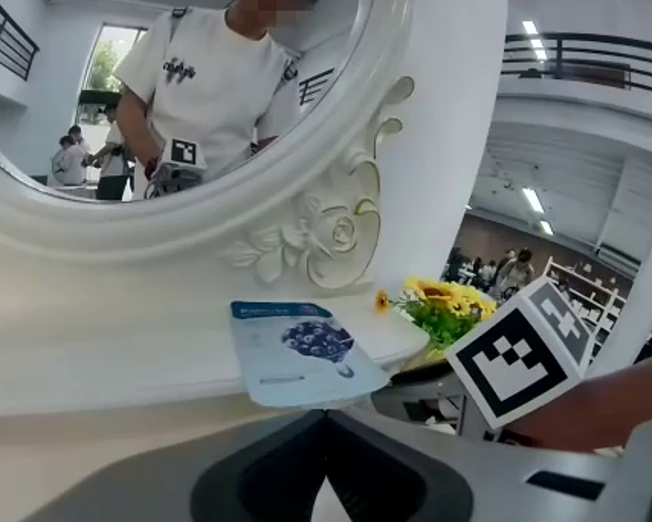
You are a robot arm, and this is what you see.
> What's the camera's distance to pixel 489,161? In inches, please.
It's roughly 126.0 inches from the lens.
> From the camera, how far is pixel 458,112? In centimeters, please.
Around 38.5 centimeters.
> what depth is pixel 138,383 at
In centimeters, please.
That's 11.3 centimeters.
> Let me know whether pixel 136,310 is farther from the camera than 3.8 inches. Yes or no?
yes
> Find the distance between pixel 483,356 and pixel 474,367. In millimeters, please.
Around 9 millimeters, point to point.
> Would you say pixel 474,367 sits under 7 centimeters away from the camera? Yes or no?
no
